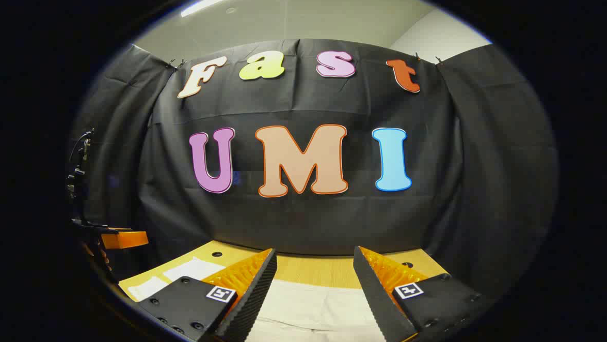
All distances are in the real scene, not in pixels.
How far apart, point to point, are the spot at x=227, y=112 and the spot at x=222, y=120?
=> 0.041 m.
Estimate the real-world distance between the black cloth wall located at x=313, y=216 and the spot at x=176, y=145.
=> 0.669 m.
